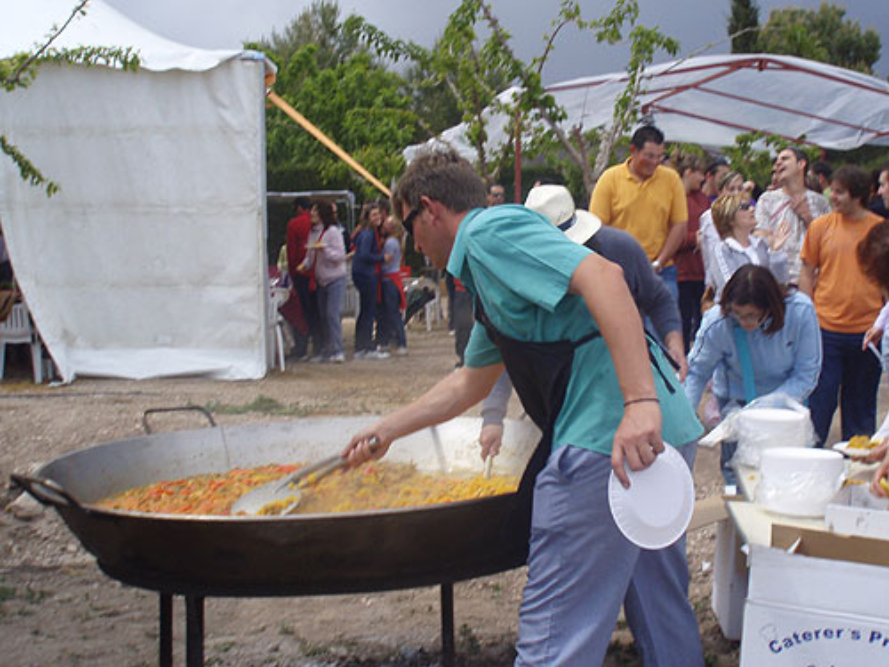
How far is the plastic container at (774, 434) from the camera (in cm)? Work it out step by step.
Opposite edges: (736, 437), (813, 437)
Real size ≈ 26.1 cm
Size in the image = 813 - 736 = 77 px
Focal length ≈ 1030 px
Depth = focal length * real size / size in the image = 1030 * 26.1 / 77 = 349.1 cm
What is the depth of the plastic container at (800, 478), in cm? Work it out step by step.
Opposite edges: (757, 483), (842, 483)
Real size ≈ 23.9 cm
Size in the image = 842 - 757 = 85 px
Depth = focal length * real size / size in the image = 1030 * 23.9 / 85 = 289.6 cm
